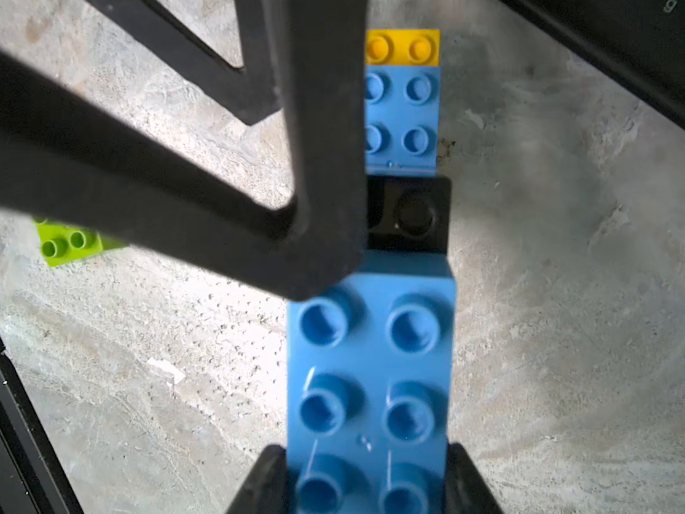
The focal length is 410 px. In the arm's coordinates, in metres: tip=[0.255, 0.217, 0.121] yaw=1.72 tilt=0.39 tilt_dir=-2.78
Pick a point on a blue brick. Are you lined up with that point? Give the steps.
Blue brick: at (367, 334)
Where the gripper would land: (358, 464)
Offset right in the picture ~ 0.002 m
Offset up in the picture ~ 0.033 m
Picture right, in the arm's axes = (cos(yaw), sin(yaw)) = (cos(1.72), sin(1.72)) = (-0.149, 0.989)
Picture up, in the arm's axes = (-sin(yaw), cos(yaw)) = (-0.989, -0.149)
Move = offset right * picture right + offset up * picture up = 0.002 * (-0.149, 0.989) + 0.033 * (-0.989, -0.149) = (-0.033, -0.003) m
Target = tip + move = (0.255, 0.217) + (-0.033, -0.003) = (0.222, 0.214) m
Length of the move = sqrt((-0.033)**2 + (-0.003)**2) = 0.033 m
Lined up (within 0.02 m)? 0.033 >= 0.02, so no
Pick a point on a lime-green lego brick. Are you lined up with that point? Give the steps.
Lime-green lego brick: at (68, 244)
Where the gripper would land: (358, 464)
Offset right in the picture ~ -0.158 m
Offset up in the picture ~ 0.033 m
Picture right, in the arm's axes = (cos(yaw), sin(yaw)) = (cos(1.72), sin(1.72)) = (-0.149, 0.989)
Picture up, in the arm's axes = (-sin(yaw), cos(yaw)) = (-0.989, -0.149)
Move = offset right * picture right + offset up * picture up = -0.158 * (-0.149, 0.989) + 0.033 * (-0.989, -0.149) = (-0.009, -0.161) m
Target = tip + move = (0.255, 0.217) + (-0.009, -0.161) = (0.246, 0.056) m
Length of the move = sqrt((-0.009)**2 + (-0.161)**2) = 0.161 m
Lined up (within 0.02 m)? 0.161 >= 0.02, so no
